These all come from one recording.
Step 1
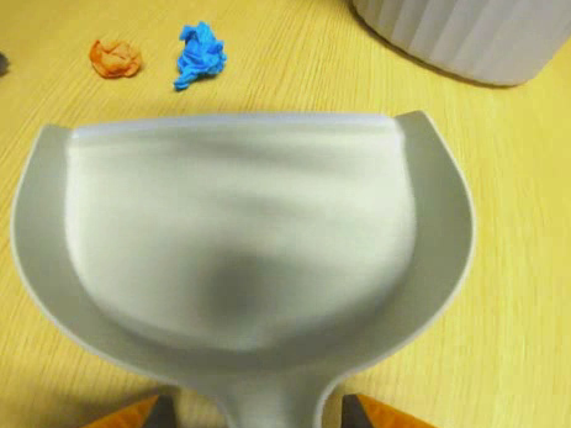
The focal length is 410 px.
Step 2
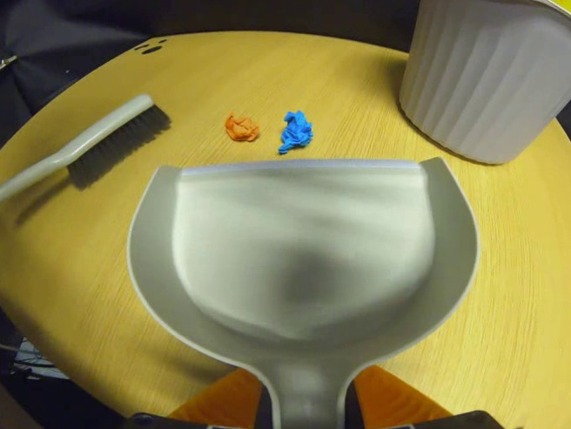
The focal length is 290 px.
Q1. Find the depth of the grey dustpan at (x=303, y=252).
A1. Somewhere near 17.9 centimeters.

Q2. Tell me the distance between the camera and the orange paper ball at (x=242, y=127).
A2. 28.9 centimeters, roughly.

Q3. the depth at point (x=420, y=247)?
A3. 16.4 centimeters from the camera.

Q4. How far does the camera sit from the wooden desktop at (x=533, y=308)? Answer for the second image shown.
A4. About 17.5 centimeters from the camera.

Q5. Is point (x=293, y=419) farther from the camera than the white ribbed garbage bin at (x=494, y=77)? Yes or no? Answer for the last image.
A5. No.

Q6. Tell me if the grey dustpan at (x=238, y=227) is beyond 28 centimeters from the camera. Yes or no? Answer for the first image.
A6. No.

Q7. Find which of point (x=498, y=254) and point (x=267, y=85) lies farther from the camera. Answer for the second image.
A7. Point (x=267, y=85) is further.

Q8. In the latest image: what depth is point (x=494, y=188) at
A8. Roughly 25.6 centimeters from the viewpoint.

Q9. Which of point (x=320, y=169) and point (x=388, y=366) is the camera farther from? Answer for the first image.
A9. point (x=320, y=169)

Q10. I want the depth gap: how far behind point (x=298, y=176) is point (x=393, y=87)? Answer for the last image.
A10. 16.8 centimeters.

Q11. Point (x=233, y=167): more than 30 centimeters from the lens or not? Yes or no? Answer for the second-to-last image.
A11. No.

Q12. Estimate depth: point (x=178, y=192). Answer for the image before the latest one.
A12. Maybe 19.8 centimeters.

